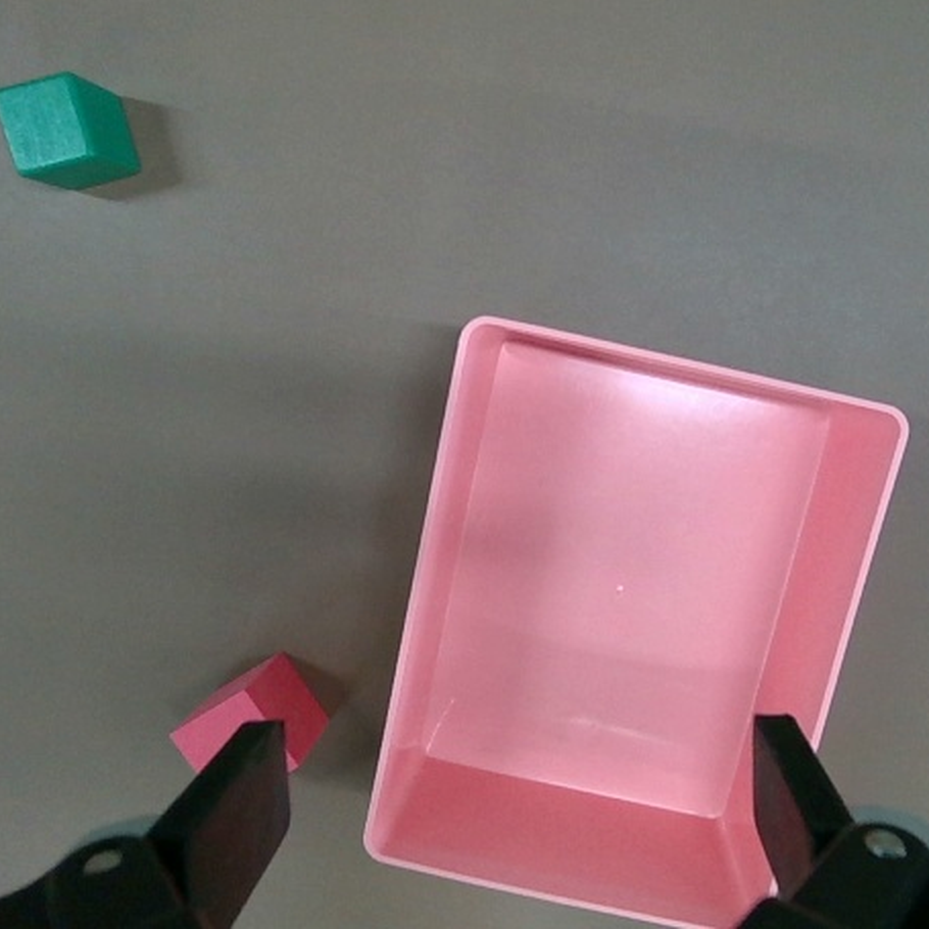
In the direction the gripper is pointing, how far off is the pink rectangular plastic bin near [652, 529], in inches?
13.9
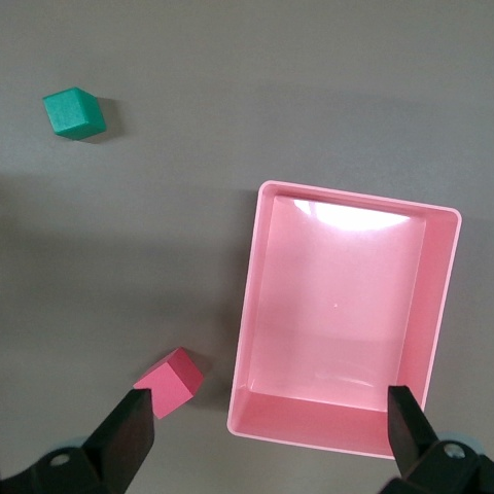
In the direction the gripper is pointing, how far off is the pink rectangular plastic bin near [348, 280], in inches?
16.0
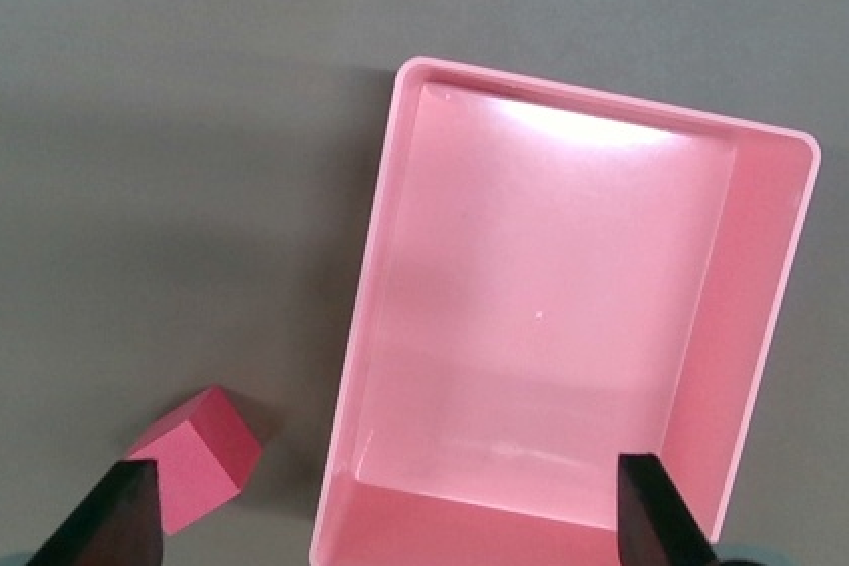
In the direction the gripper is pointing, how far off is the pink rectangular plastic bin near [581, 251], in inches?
14.6
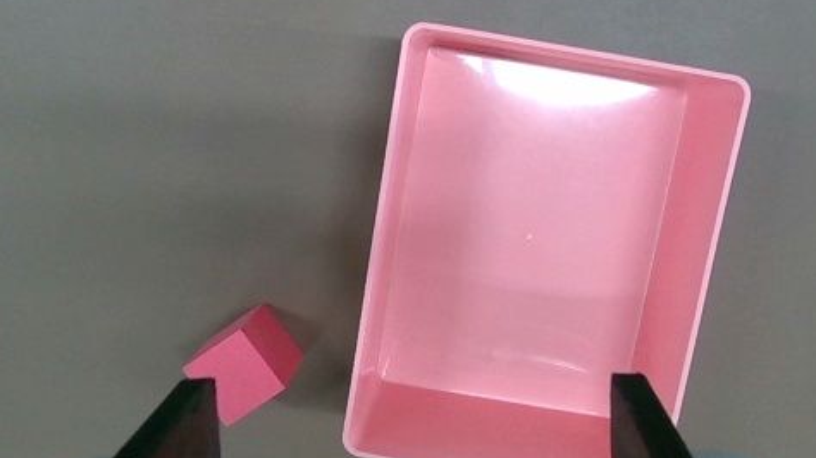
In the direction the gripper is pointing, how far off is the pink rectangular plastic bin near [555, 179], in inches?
15.5
